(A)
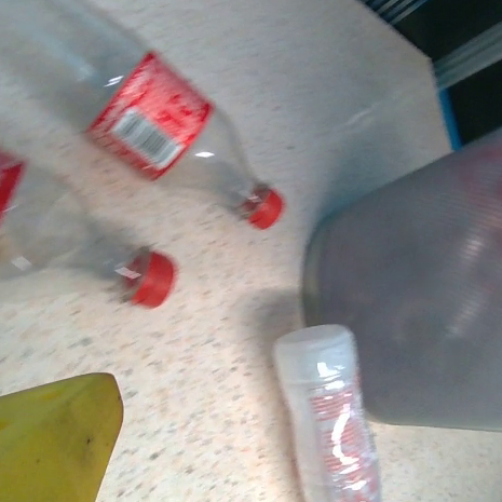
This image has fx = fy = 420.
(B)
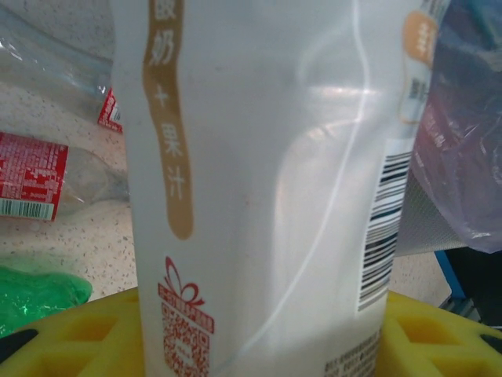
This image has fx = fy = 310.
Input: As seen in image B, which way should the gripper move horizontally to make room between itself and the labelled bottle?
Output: right
